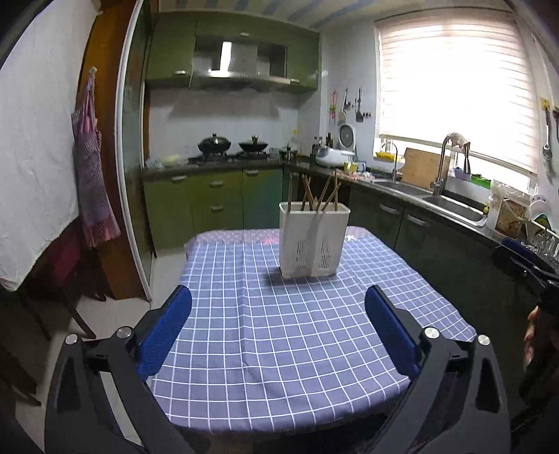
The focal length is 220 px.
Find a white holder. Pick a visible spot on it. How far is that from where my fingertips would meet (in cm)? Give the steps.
Where the fingertips would meet: pixel (276, 284), depth ~ 13.1 cm
White holder: pixel (313, 241), depth ~ 44.6 cm
Forward = object depth - fingertip depth = 44.6 - 13.1 = 31.5 cm
Right of the fingertips ~ 7.7 cm
Down from the fingertips ~ -0.8 cm
Distance = sqrt(forward**2 + right**2 + down**2) = sqrt(31.5**2 + 7.7**2 + (-0.8)**2) = 32.4 cm
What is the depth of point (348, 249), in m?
0.611
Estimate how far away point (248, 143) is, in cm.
194.1
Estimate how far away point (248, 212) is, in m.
2.018
